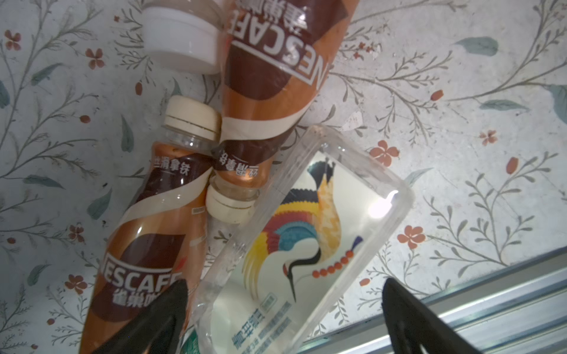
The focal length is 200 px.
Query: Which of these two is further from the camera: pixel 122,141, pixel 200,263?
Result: I think pixel 122,141.
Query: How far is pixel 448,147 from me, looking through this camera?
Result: Somewhere near 13.8 cm.
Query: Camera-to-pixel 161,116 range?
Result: It's about 14.7 cm away.
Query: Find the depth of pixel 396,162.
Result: Around 14.2 cm.
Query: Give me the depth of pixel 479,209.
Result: Around 14.4 cm.
